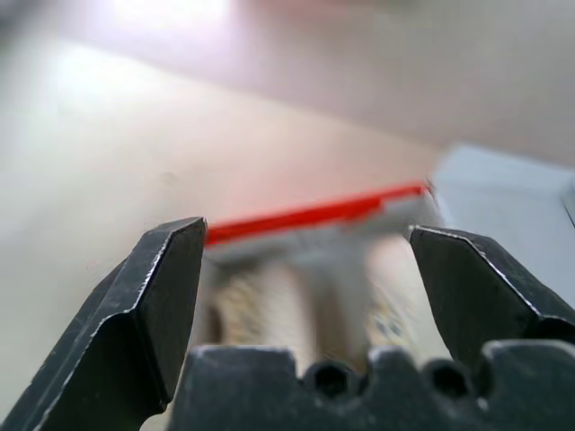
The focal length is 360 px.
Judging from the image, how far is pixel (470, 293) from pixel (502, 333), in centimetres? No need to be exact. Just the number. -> 1
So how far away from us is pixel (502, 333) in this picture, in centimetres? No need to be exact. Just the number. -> 7
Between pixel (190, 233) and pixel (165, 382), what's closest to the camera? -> pixel (165, 382)
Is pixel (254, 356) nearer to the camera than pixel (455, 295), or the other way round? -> pixel (254, 356)
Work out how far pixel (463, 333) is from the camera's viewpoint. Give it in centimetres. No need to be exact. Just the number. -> 8
